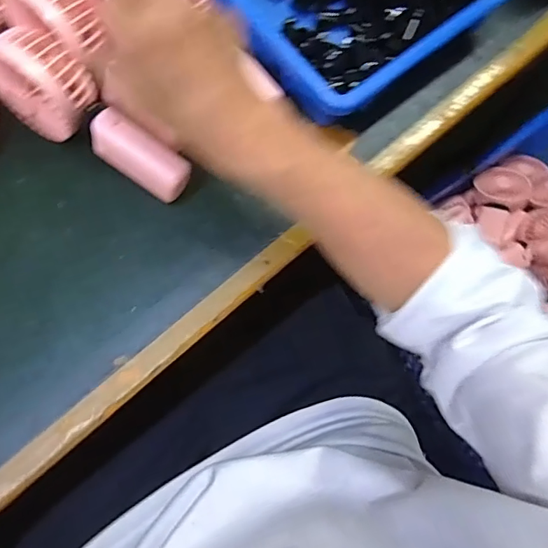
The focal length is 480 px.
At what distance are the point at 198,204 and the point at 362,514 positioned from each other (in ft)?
0.867

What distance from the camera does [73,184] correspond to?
39.1 cm

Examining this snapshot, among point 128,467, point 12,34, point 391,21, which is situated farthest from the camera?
point 128,467

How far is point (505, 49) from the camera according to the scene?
1.516 feet

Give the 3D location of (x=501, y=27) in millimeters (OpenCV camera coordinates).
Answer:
(223, -247, 470)

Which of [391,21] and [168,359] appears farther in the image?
[391,21]

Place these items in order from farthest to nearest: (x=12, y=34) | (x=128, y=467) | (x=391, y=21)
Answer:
(x=128, y=467) > (x=391, y=21) > (x=12, y=34)

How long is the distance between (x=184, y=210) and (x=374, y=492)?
0.865ft

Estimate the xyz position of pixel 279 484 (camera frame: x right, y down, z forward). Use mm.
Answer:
(1, 172, 427)

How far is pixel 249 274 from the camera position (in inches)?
15.52

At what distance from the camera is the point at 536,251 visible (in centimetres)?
81.4

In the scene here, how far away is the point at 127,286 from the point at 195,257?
5.9 centimetres

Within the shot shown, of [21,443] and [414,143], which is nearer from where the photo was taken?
[21,443]

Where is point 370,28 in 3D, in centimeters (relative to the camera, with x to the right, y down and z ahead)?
(8.7, -22.9, 43.0)

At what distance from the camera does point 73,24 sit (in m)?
0.343

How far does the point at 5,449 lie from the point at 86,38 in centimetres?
31.3

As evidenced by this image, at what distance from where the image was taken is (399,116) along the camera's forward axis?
1.460 ft

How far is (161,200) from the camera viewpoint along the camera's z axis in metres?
0.387

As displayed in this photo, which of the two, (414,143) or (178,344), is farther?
(414,143)

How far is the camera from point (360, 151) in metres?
0.439

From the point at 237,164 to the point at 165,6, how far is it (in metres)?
0.102

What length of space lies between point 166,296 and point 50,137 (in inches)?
6.57

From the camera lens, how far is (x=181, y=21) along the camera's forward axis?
0.263m
